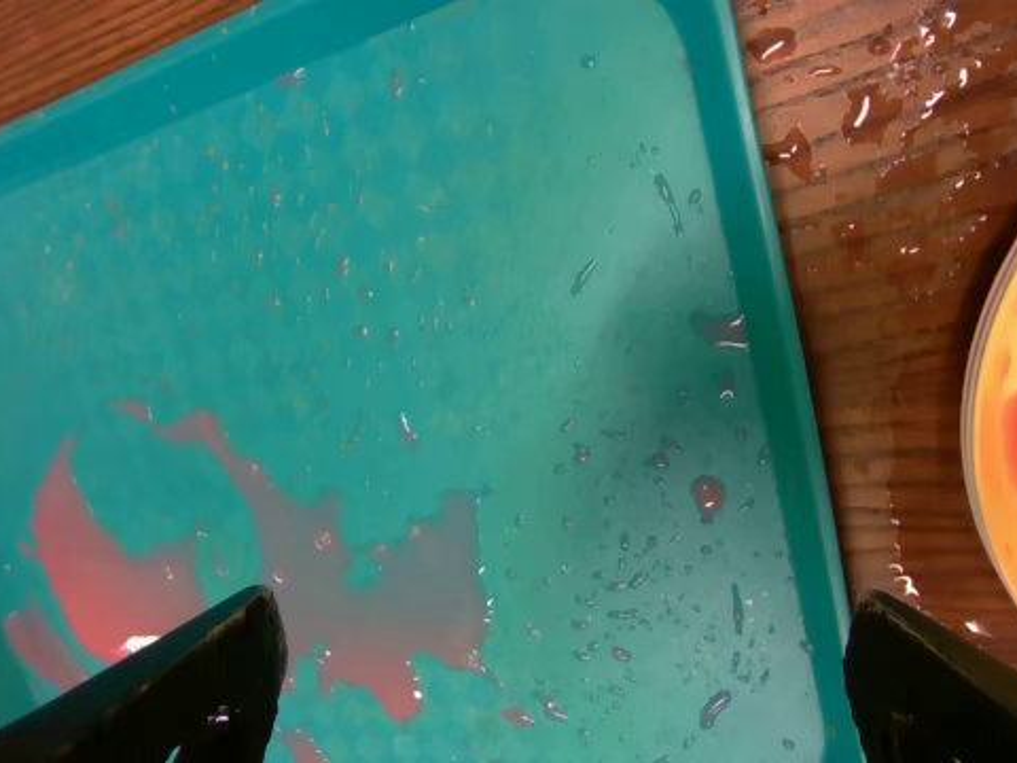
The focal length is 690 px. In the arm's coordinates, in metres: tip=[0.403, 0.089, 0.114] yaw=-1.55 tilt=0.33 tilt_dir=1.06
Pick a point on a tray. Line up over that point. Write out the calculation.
Tray: pixel (590, 382)
Where the gripper would land: (678, 399)
Offset right in the image ≈ -0.027 m
Offset up in the image ≈ 0.004 m
Image right, in the arm's axes = (cos(yaw), sin(yaw)) = (cos(-1.55), sin(-1.55)) = (0.021, -1.000)
Image up, in the arm's axes = (-sin(yaw), cos(yaw)) = (1.000, 0.021)
Move = offset right × image right + offset up × image up = -0.027 × (0.021, -1.000) + 0.004 × (1.000, 0.021) = (0.003, 0.027) m
New position = tip + move = (0.403, 0.089) + (0.003, 0.027) = (0.406, 0.116) m
Length of the move = √(0.003² + 0.027²) = 0.027 m
Lined up to begin with (within 0.02 m)? 0.027 ≥ 0.02, so no
